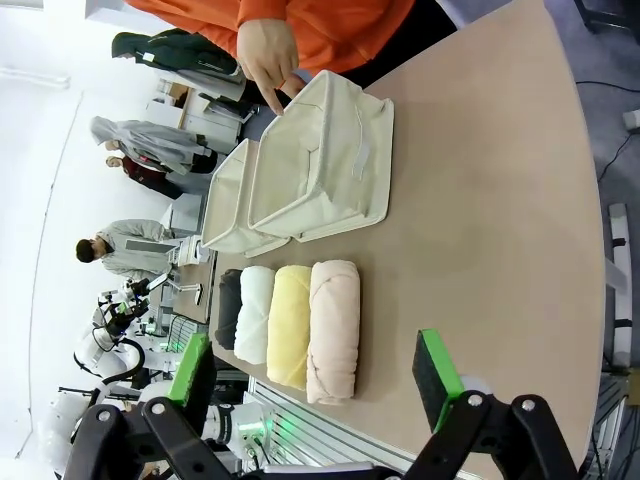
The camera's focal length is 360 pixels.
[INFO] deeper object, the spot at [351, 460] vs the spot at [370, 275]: The spot at [351, 460]
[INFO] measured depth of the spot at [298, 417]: 0.90 metres
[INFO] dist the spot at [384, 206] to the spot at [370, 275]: 0.11 metres
